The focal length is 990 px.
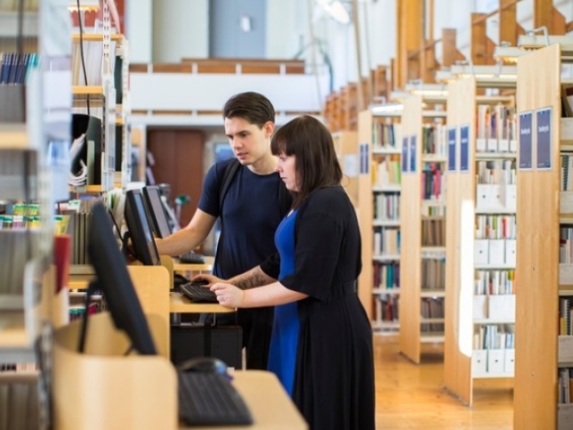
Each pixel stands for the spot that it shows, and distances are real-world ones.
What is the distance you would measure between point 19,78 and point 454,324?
403cm

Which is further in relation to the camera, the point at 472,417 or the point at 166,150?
the point at 166,150

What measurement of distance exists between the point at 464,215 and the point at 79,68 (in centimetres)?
302

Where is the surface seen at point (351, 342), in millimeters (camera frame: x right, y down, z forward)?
(222, 432, 3353)

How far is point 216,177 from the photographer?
4.19 m

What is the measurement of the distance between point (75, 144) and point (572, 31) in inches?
182

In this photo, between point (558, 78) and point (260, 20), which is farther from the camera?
point (260, 20)

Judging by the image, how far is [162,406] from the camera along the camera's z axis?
6.55 feet

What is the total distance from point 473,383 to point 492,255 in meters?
1.07

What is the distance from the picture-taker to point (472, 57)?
8224 millimetres

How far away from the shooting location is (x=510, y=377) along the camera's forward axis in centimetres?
696

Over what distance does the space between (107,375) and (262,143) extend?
78.7 inches

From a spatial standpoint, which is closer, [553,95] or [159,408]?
[159,408]

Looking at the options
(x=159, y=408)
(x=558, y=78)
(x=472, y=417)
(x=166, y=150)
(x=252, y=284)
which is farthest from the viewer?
(x=166, y=150)

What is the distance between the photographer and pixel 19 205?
4.41m

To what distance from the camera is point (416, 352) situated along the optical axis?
804 centimetres

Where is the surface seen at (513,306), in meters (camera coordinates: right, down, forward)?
(1.55, 0.63, 6.76)

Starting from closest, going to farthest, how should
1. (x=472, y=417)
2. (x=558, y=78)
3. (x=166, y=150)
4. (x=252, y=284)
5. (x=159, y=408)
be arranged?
(x=159, y=408), (x=252, y=284), (x=558, y=78), (x=472, y=417), (x=166, y=150)

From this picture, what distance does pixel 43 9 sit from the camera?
213 centimetres

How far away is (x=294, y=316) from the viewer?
338 centimetres

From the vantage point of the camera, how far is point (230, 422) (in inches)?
81.6

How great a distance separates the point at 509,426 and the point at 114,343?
394 centimetres

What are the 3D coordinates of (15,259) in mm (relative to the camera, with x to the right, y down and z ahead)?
(-620, 102, 2255)
